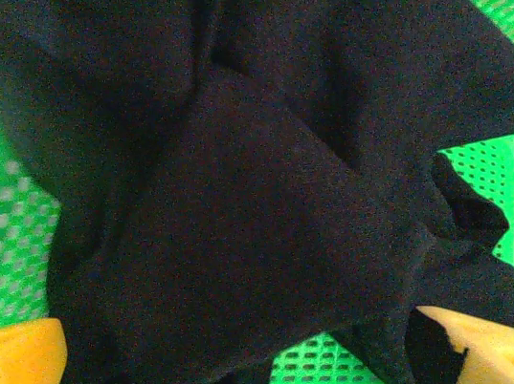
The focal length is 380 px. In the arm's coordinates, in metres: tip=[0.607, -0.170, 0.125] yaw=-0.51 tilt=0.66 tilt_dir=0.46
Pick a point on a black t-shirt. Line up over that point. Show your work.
Black t-shirt: at (243, 225)
Where the gripper would land: (233, 327)
Error right in the image ≈ 0.000 m
Error up in the image ≈ 0.025 m
Image right, in the arm's axes = (cos(yaw), sin(yaw)) = (cos(-0.51), sin(-0.51)) = (0.873, -0.488)
Image up, in the arm's axes = (-sin(yaw), cos(yaw)) = (0.488, 0.873)
Move = error right × image right + error up × image up = 0.000 × (0.873, -0.488) + 0.025 × (0.488, 0.873) = (0.012, 0.022) m
Goal = tip + move = (0.607, -0.170) + (0.012, 0.022) = (0.619, -0.148) m
Length of the move = √(0.012² + 0.022²) = 0.025 m
Lined up before moving (within 0.02 m)? 0.025 ≥ 0.02, so no
